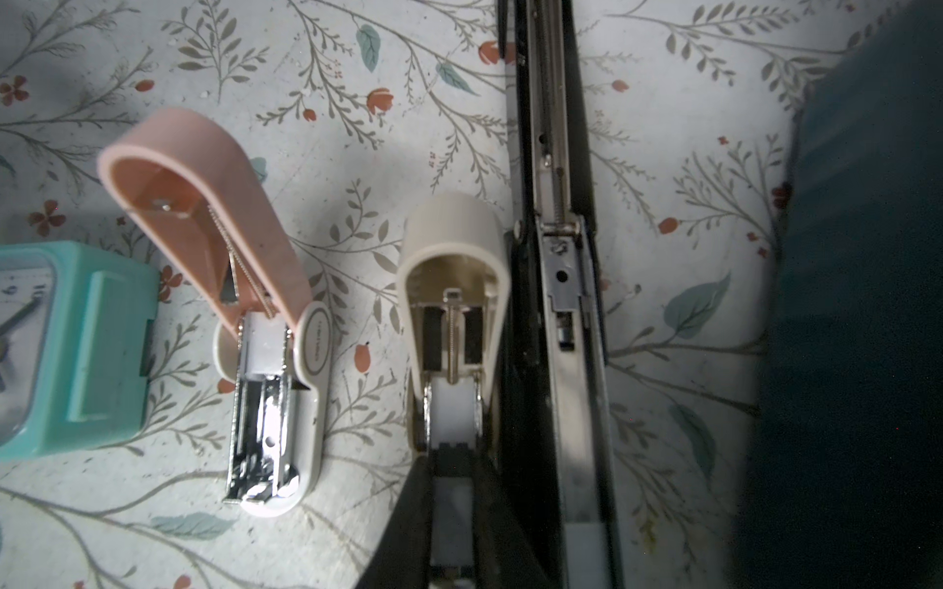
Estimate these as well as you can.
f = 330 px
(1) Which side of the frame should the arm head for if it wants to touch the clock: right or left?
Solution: left
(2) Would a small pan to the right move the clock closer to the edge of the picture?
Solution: yes
